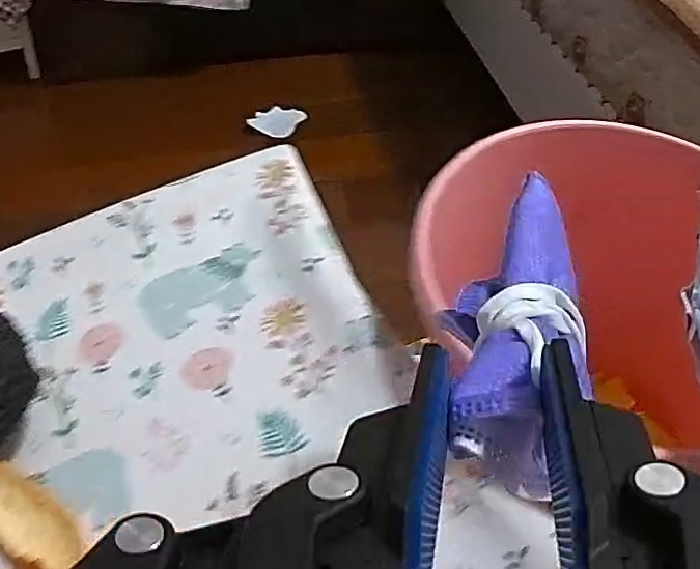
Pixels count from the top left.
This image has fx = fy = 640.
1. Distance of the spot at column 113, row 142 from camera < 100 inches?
yes
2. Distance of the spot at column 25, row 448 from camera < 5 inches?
no
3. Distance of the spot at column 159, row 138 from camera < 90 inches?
yes
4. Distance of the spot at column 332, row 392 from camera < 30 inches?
yes
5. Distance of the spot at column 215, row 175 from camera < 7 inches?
no
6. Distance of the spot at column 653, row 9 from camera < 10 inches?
no
